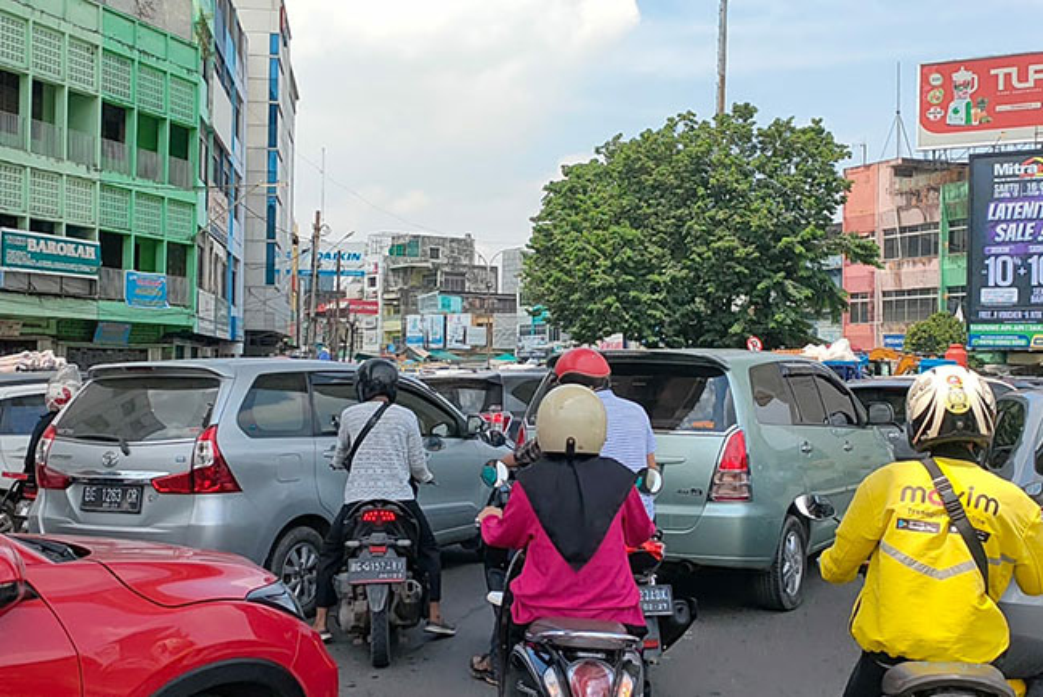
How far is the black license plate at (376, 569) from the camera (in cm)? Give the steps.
Opposite edges: (347, 570), (406, 567)
Physical span ≈ 31.1 cm
Apparent span = √((406 − 347)² + (570 − 567)²) = 59 px
Focal length ≈ 1070 px
Distance = focal length × physical span / apparent span = 1070 × 31.1 / 59 = 564.0 cm
